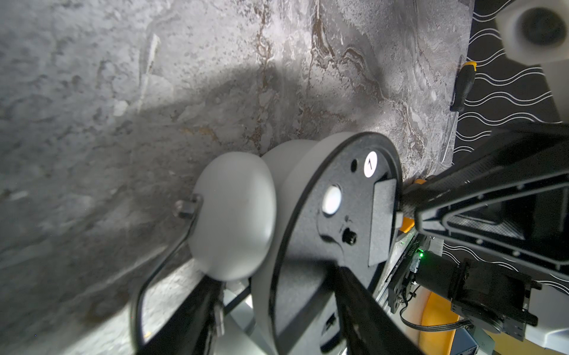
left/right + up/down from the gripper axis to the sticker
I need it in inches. 1.7 to the right; 1.8 up
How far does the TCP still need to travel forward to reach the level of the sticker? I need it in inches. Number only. 1.0
